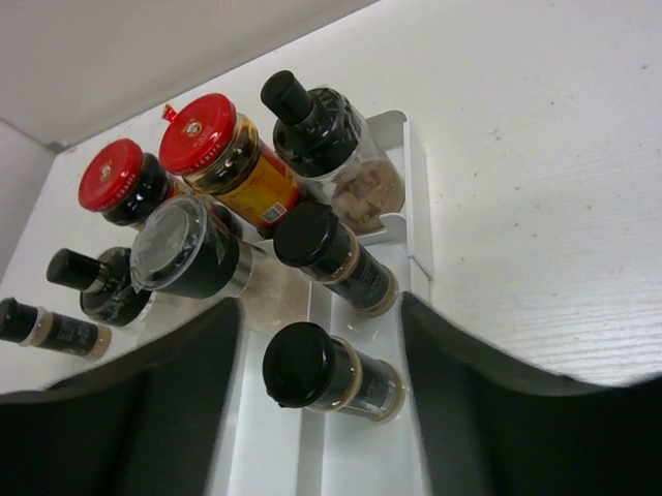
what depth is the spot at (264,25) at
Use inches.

about 21.2 in

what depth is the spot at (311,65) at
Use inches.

about 19.0 in

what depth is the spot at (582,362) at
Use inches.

about 9.2 in

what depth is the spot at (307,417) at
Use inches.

about 11.0 in

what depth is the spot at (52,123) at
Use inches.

about 29.5 in

